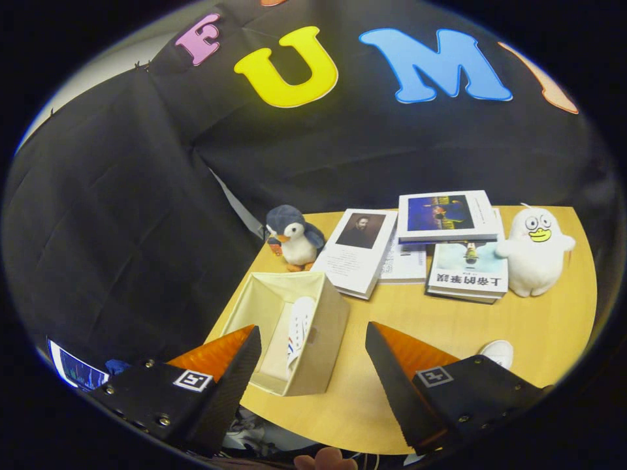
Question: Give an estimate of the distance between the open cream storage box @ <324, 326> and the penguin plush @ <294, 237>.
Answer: Somewhere around 28.1 centimeters.

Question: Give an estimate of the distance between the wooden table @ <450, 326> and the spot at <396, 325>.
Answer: Somewhere around 12.1 centimeters.

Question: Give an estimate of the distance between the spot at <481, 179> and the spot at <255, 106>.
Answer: Somewhere around 82.2 centimeters.

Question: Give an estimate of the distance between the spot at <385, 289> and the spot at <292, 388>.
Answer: Somewhere around 33.7 centimeters.

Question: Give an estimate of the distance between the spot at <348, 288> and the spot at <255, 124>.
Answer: Somewhere around 71.6 centimeters.

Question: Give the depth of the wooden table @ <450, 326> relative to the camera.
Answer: Looks like 33.6 centimeters.

